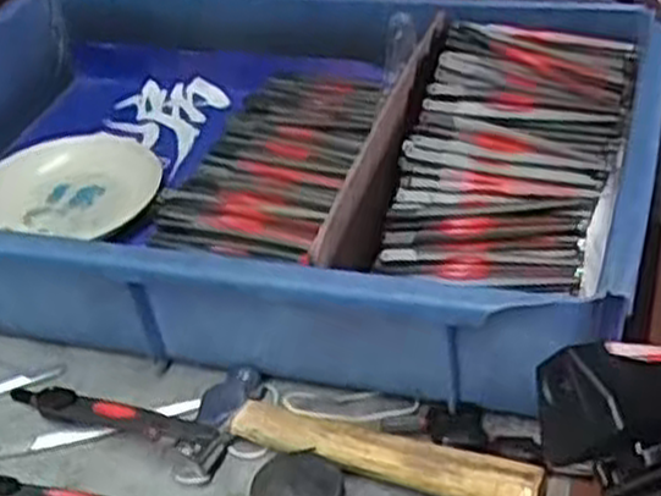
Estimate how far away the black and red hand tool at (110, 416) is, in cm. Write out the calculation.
Opposite edges: (16, 388), (223, 458)
Real span across the line of sight ~ 10.1 cm
Span in the image = sqrt((223 - 16)**2 + (458 - 388)**2) = 219 px
Focal length ~ 980 px
Distance = focal length * real span / span in the image = 980 * 10.1 / 219 = 45.2 cm
